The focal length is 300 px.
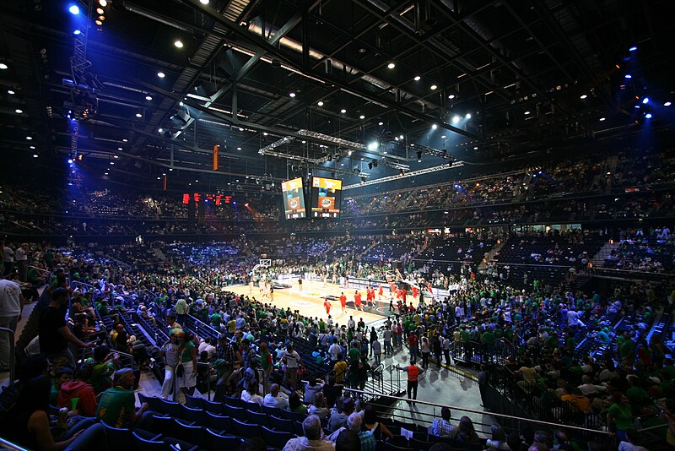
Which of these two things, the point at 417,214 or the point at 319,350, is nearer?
the point at 319,350

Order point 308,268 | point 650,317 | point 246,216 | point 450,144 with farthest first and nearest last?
point 246,216, point 308,268, point 450,144, point 650,317

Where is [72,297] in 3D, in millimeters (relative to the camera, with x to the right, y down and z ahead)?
(-8092, 2207, 9320)

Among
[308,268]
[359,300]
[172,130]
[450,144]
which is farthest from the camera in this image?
[308,268]

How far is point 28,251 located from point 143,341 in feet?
41.9

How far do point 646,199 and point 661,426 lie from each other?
2363 centimetres

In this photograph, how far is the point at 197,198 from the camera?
35531 millimetres

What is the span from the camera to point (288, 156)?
65.5 feet

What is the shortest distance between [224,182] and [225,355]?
121 ft

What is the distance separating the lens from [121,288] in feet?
53.0

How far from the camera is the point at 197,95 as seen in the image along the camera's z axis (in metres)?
12.7

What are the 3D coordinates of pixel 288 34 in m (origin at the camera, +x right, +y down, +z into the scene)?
(-1.60, -6.19, 9.88)

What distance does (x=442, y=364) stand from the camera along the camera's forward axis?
1103 cm

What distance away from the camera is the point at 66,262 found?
17.4m

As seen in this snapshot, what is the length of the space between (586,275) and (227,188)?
39.0 m

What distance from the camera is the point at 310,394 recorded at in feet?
20.6

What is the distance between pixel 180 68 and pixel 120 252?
1119 inches

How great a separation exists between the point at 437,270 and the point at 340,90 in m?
19.4

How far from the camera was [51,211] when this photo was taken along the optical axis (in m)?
28.1

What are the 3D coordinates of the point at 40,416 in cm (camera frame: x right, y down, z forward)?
(-206, 133, 211)

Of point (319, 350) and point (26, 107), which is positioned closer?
point (319, 350)

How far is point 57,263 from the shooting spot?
53.0 feet

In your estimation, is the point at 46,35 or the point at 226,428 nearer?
the point at 226,428
